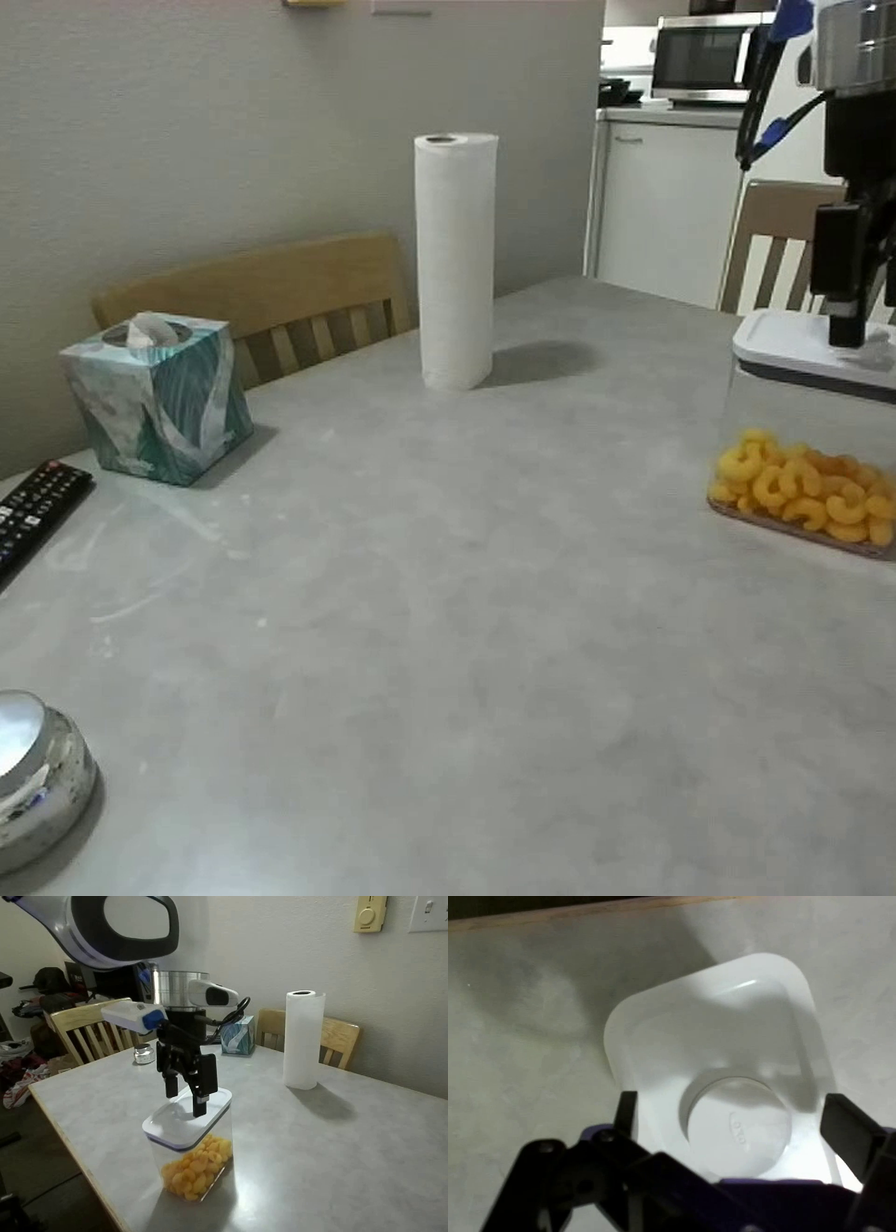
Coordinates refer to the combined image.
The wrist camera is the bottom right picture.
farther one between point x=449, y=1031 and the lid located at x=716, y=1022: point x=449, y=1031
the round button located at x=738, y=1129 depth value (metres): 0.175
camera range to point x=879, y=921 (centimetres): 30.8
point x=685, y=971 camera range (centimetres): 32.5
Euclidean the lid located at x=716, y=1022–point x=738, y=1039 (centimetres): 1.5
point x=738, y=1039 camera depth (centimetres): 17.4
